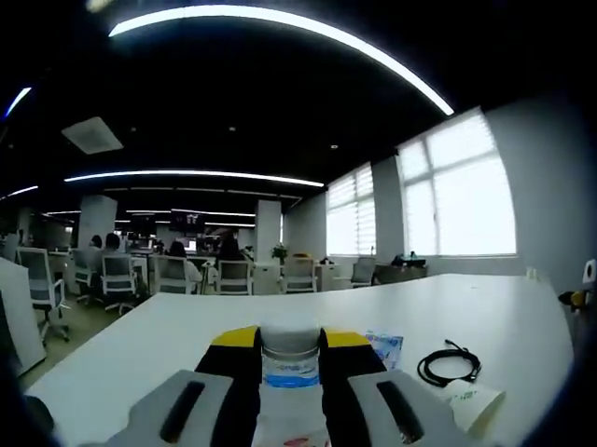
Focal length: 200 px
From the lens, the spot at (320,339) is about 9.6 cm away.
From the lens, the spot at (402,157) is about 305.4 cm away.
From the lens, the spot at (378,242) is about 349.9 cm away.
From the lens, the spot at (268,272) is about 300.7 cm away.
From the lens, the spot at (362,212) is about 407.2 cm away.
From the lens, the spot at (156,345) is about 30.8 cm away.
